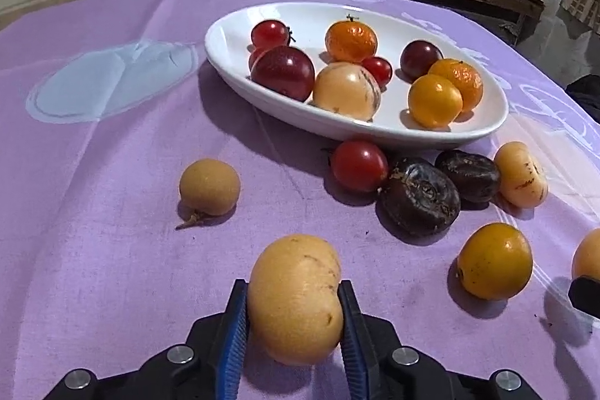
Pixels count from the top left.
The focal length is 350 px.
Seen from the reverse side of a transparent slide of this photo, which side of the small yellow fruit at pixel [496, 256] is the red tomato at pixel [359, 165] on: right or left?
Right.
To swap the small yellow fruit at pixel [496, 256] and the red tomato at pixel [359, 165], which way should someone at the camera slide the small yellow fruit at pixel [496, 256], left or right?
Left.
